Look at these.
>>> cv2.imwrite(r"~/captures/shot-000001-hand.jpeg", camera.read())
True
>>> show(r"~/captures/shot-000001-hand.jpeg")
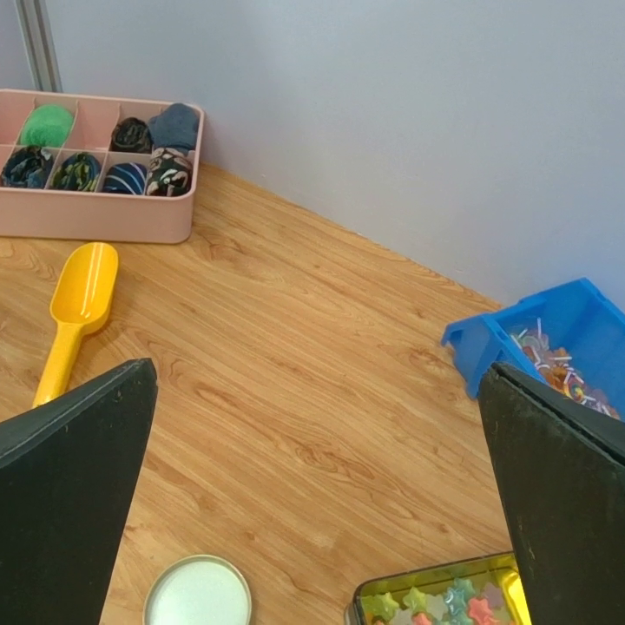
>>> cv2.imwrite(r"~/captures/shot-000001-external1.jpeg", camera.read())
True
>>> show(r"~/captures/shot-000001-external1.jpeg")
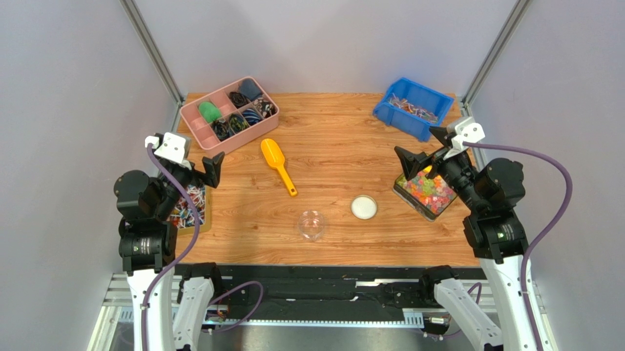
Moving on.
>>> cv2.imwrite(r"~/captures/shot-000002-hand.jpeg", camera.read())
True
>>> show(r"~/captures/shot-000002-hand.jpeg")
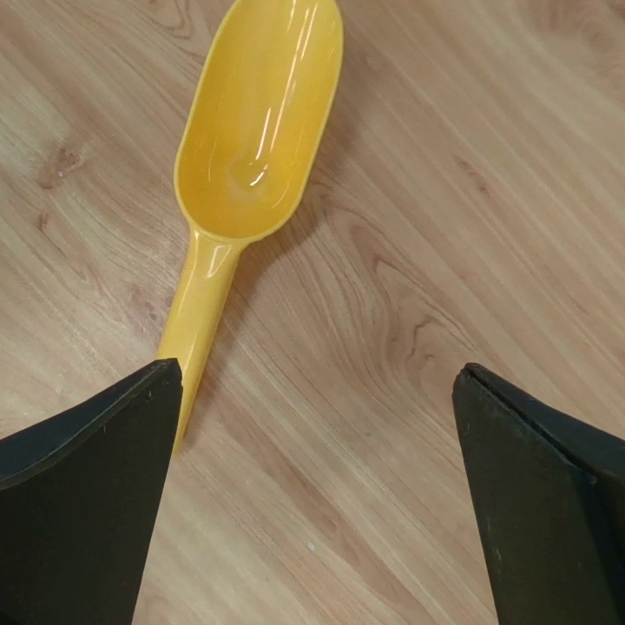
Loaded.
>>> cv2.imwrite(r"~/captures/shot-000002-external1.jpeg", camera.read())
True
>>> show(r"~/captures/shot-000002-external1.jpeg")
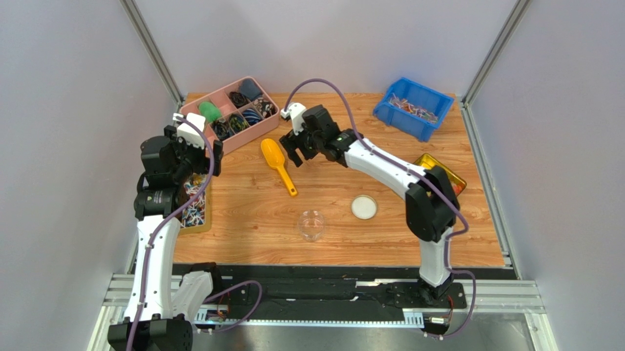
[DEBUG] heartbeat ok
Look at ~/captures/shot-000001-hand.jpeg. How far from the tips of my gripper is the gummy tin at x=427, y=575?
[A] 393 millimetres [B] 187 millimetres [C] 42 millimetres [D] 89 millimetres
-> [A]
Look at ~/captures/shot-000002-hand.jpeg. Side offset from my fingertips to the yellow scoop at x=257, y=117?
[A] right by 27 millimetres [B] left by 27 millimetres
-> [B]
